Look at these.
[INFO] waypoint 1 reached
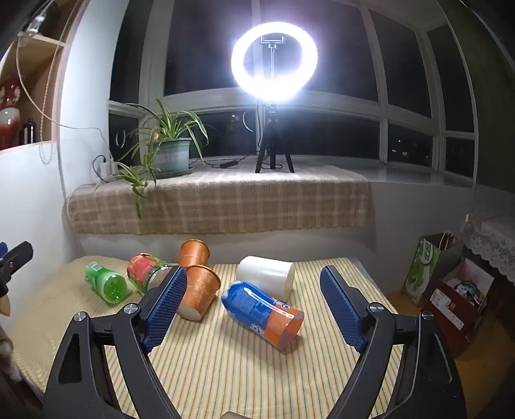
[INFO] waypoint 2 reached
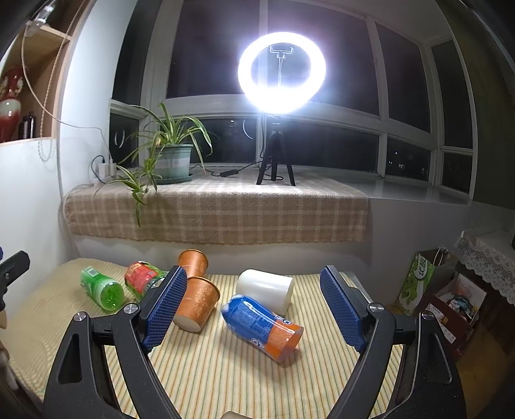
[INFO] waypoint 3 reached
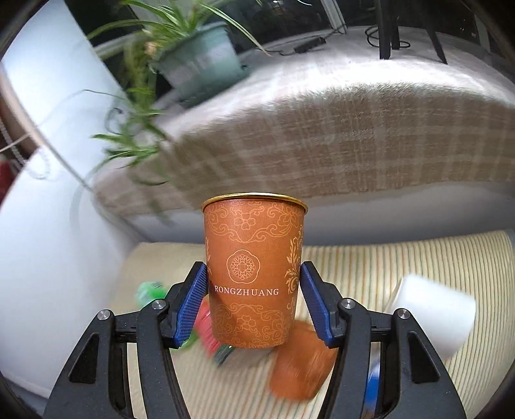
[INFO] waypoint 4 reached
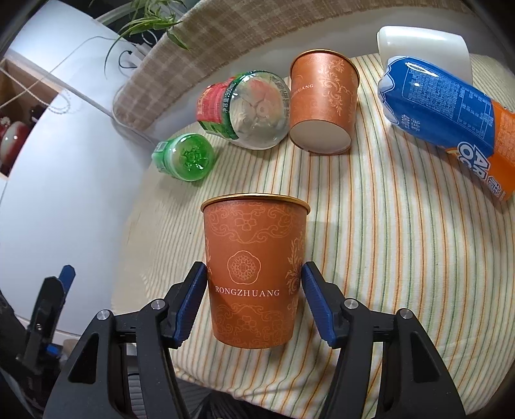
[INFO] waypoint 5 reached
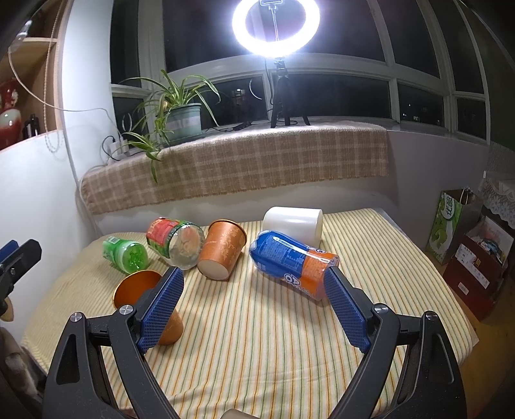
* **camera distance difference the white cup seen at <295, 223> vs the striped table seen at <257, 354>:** 0.127 m
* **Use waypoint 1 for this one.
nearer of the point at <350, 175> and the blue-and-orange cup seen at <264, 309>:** the blue-and-orange cup seen at <264, 309>
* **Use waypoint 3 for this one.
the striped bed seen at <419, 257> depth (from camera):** 0.187 m
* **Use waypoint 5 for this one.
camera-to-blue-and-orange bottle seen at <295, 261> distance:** 0.238 m
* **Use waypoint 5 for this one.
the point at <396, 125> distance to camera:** 0.988 m
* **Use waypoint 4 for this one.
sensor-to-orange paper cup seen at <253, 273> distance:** 0.096 m
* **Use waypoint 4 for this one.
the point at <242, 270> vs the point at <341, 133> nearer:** the point at <242, 270>
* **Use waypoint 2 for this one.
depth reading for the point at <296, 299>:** 0.375 m
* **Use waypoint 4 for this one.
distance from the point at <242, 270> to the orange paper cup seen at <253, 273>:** 0.006 m
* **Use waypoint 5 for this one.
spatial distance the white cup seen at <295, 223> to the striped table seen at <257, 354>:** 0.199 m
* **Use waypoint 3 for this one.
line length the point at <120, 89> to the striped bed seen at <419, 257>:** 0.833 m
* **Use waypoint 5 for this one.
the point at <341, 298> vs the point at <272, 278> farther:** the point at <272, 278>
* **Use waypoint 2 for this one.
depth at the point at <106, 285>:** 0.272 m
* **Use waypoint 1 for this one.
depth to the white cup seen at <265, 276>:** 0.320 m
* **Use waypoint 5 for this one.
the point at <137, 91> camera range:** 0.799 m
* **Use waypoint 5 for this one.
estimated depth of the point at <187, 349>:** 0.190 m
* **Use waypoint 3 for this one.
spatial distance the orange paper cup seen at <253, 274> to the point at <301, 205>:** 0.046 m
